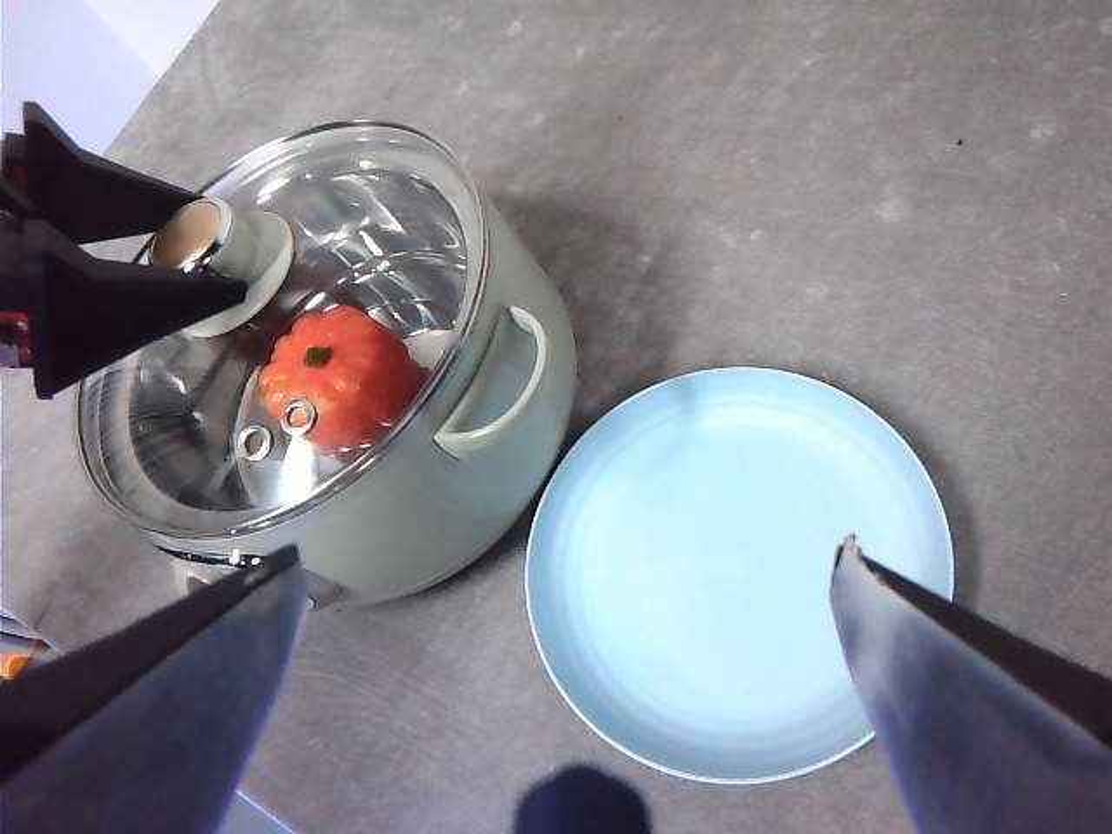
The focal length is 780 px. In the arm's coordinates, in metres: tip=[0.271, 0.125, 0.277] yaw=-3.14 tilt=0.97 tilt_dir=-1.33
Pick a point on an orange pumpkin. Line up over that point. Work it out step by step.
Orange pumpkin: at (339, 374)
Where the gripper would land: (748, 770)
Gap right in the image: about -0.176 m
Gap up in the image: about 0.179 m
Image right, in the arm's axes = (cos(yaw), sin(yaw)) = (cos(-3.14), sin(-3.14)) = (-1.000, -0.002)
Image up, in the arm's axes = (-sin(yaw), cos(yaw)) = (0.002, -1.000)
Move = gap right * image right + gap up * image up = -0.176 * (-1.000, -0.002) + 0.179 * (0.002, -1.000) = (0.176, -0.179) m
Goal = tip + move = (0.271, 0.125) + (0.176, -0.179) = (0.447, -0.054) m
Length of the move = sqrt(0.176^2 + (-0.179)^2) = 0.251 m
Lined up to begin with (within 0.02 m)? 0.251 >= 0.02, so no
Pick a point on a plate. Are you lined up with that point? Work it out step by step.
Plate: at (741, 574)
Where the gripper would land: (748, 770)
Gap right in the image: about 0.005 m
Gap up in the image: about 0.089 m
Image right, in the arm's axes = (cos(yaw), sin(yaw)) = (cos(-3.14), sin(-3.14)) = (-1.000, -0.002)
Image up, in the arm's axes = (-sin(yaw), cos(yaw)) = (0.002, -1.000)
Move = gap right * image right + gap up * image up = 0.005 * (-1.000, -0.002) + 0.089 * (0.002, -1.000) = (-0.005, -0.089) m
Goal = tip + move = (0.271, 0.125) + (-0.005, -0.089) = (0.266, 0.036) m
Length of the move = sqrt((-0.005)^2 + (-0.089)^2) = 0.089 m
Lined up (within 0.02 m)? 0.089 >= 0.02, so no
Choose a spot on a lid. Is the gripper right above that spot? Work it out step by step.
Lid: at (374, 207)
Where the gripper would land: (748, 770)
Gap right in the image: about -0.172 m
Gap up in the image: about 0.292 m
Image right, in the arm's axes = (cos(yaw), sin(yaw)) = (cos(-3.14), sin(-3.14)) = (-1.000, -0.002)
Image up, in the arm's axes = (-sin(yaw), cos(yaw)) = (0.002, -1.000)
Move = gap right * image right + gap up * image up = -0.172 * (-1.000, -0.002) + 0.292 * (0.002, -1.000) = (0.173, -0.292) m
Goal = tip + move = (0.271, 0.125) + (0.173, -0.292) = (0.444, -0.167) m
Length of the move = sqrt(0.173^2 + (-0.292)^2) = 0.339 m
Lined up (within 0.02 m)? 0.339 >= 0.02, so no
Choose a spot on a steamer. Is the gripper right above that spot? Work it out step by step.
Steamer: at (468, 504)
Where the gripper would land: (748, 770)
Gap right in the image: about -0.116 m
Gap up in the image: about 0.114 m
Image right, in the arm's axes = (cos(yaw), sin(yaw)) = (cos(-3.14), sin(-3.14)) = (-1.000, -0.002)
Image up, in the arm's axes = (-sin(yaw), cos(yaw)) = (0.002, -1.000)
Move = gap right * image right + gap up * image up = -0.116 * (-1.000, -0.002) + 0.114 * (0.002, -1.000) = (0.116, -0.114) m
Goal = tip + move = (0.271, 0.125) + (0.116, -0.114) = (0.387, 0.011) m
Length of the move = sqrt(0.116^2 + (-0.114)^2) = 0.163 m
Lined up (within 0.02 m)? 0.163 >= 0.02, so no
